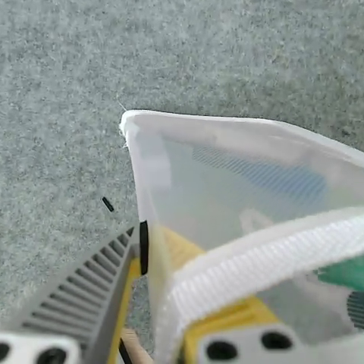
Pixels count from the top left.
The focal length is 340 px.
**Question:** What is the depth value of the spot at (201, 52) in mm?
**Answer:** 272 mm

**Question:** What distance is the spot at (206, 322) from the camera at in mm?
**Answer:** 82 mm

**Question:** whats closer to the camera the spot at (189, 172) or the spot at (109, 244)
**Answer:** the spot at (109, 244)

**Question:** What's the distance to the spot at (209, 299) from the camera position in mm?
**Answer:** 86 mm

